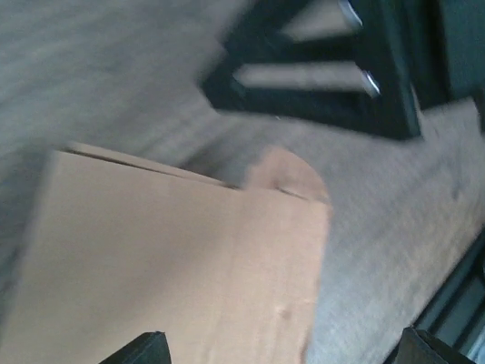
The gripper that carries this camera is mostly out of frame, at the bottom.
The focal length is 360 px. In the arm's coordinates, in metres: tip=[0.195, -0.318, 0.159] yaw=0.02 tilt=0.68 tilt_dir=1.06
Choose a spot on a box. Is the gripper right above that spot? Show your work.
Box: at (143, 246)
Where the gripper would land: (217, 315)
Offset right in the image ≈ -0.036 m
Offset up in the image ≈ 0.034 m
Image right, in the arm's axes = (cos(yaw), sin(yaw)) = (cos(0.02), sin(0.02)) = (1.000, 0.020)
Image up, in the arm's axes = (-sin(yaw), cos(yaw)) = (-0.020, 1.000)
Move = offset right · image right + offset up · image up = -0.036 · (1.000, 0.020) + 0.034 · (-0.020, 1.000) = (-0.037, 0.033) m
Target = tip + move = (0.195, -0.318) + (-0.037, 0.033) = (0.158, -0.285) m
Length of the move = √((-0.037)² + 0.033²) = 0.050 m
Lined up (within 0.02 m)? 0.050 ≥ 0.02, so no
